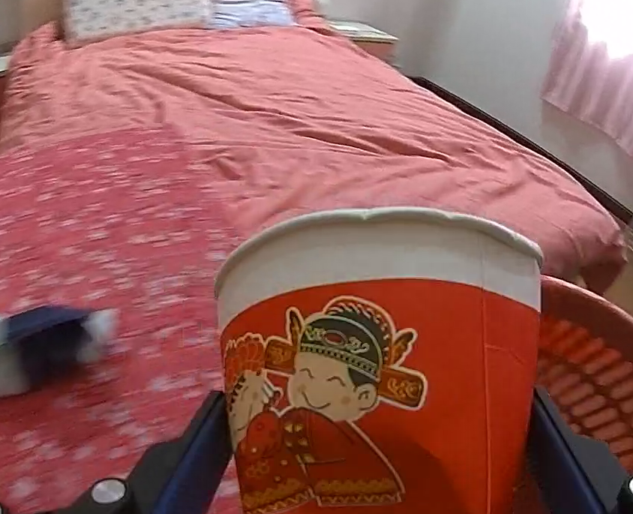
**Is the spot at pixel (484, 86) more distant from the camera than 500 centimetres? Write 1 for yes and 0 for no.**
0

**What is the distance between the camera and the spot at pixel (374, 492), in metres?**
0.079 metres

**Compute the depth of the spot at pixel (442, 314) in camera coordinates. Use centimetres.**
9.0 centimetres

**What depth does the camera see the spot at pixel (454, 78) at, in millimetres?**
2789 millimetres

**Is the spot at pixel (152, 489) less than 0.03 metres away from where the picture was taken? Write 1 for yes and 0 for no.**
0

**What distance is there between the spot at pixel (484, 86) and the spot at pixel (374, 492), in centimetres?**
295.0 centimetres

